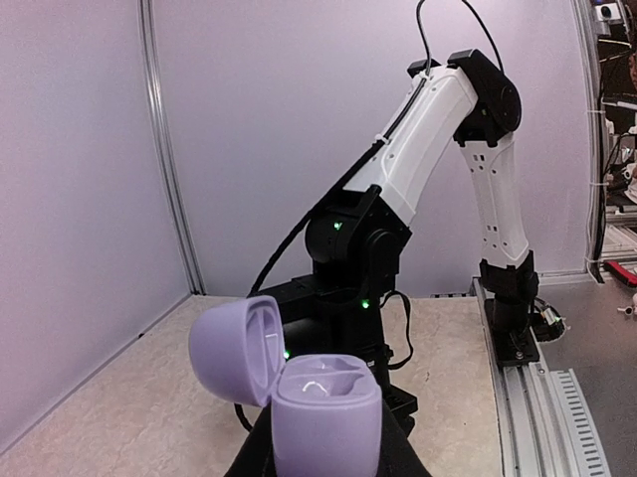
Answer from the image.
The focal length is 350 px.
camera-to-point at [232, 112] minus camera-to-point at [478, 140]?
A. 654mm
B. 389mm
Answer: B. 389mm
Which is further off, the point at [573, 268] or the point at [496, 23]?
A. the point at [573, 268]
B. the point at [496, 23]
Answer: A. the point at [573, 268]
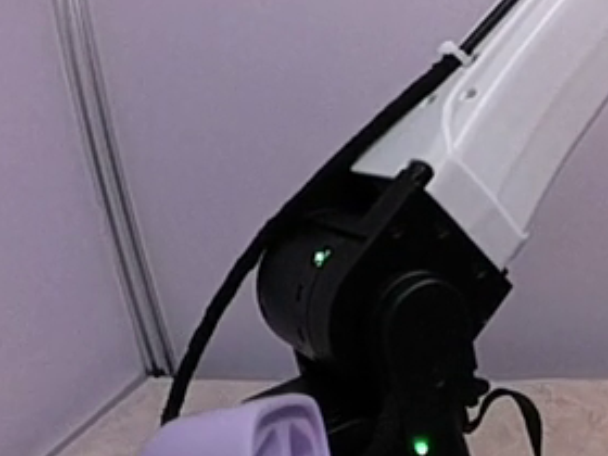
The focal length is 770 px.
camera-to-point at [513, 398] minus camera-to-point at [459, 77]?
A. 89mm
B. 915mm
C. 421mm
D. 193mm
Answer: C. 421mm
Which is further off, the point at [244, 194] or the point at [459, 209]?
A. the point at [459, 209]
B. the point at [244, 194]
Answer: B. the point at [244, 194]
